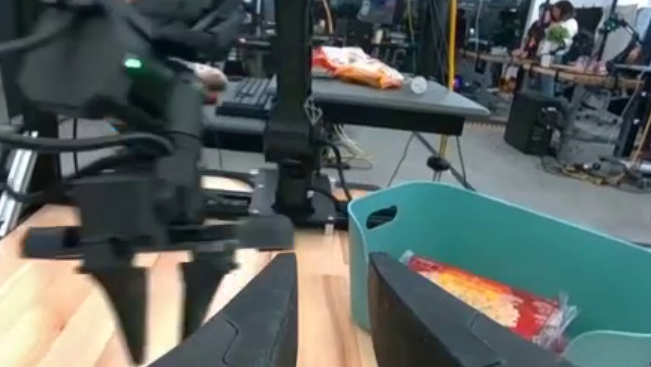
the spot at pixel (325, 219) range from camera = 2.3 ft
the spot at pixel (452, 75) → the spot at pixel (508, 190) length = 8.0 ft
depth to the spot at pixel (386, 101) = 3.3 ft
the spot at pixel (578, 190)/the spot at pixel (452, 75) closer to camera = the spot at pixel (452, 75)
